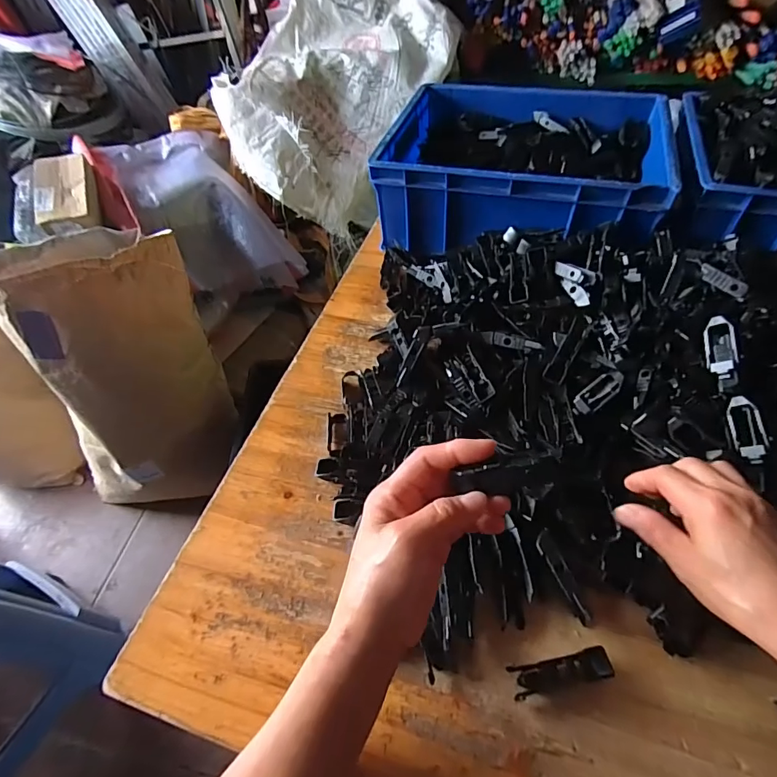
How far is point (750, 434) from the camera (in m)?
0.341
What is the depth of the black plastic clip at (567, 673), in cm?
30.6
